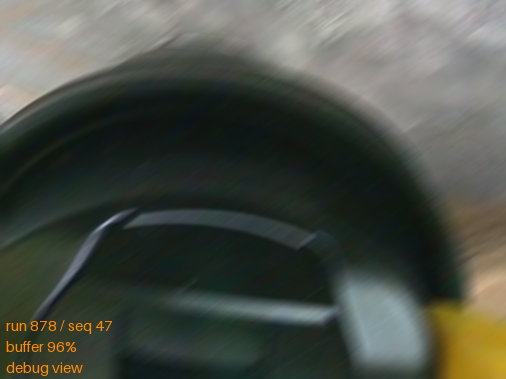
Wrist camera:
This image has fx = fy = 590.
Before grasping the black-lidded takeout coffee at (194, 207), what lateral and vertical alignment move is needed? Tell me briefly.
1 mm to the right and 30 mm up.
